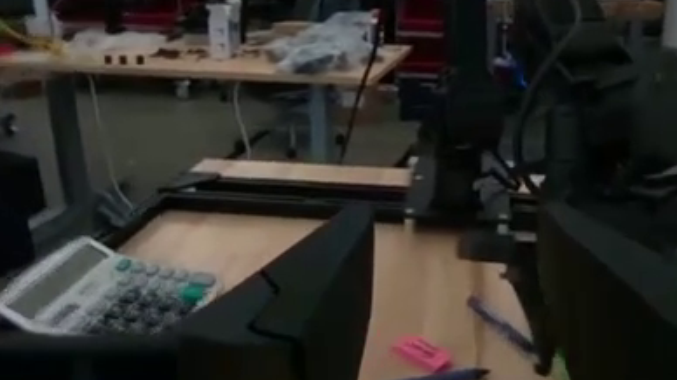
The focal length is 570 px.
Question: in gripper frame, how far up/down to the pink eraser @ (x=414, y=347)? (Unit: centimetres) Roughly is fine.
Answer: down by 26

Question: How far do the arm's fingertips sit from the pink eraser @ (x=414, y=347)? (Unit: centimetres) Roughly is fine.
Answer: 37

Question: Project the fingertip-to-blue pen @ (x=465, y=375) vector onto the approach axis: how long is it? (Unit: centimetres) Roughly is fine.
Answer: 24

